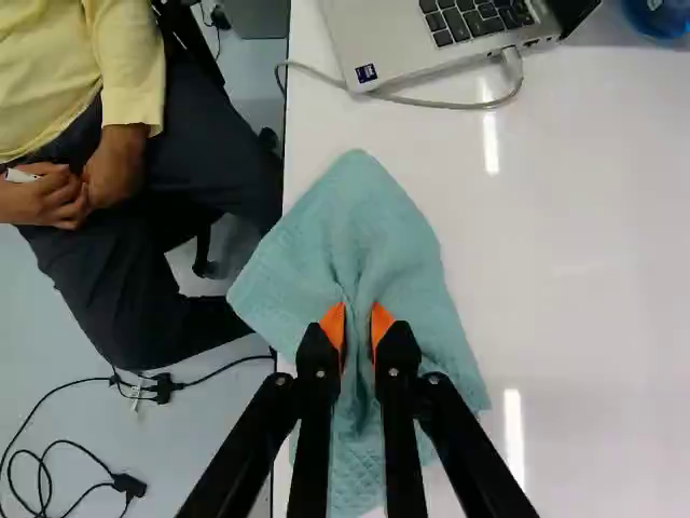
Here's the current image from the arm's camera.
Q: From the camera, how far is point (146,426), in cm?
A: 96.9 cm
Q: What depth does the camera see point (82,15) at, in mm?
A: 379 mm
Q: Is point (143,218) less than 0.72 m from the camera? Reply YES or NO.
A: YES
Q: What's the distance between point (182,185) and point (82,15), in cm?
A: 30.2 cm
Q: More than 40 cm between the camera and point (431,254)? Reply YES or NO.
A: NO
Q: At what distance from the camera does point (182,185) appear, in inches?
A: 18.2 in
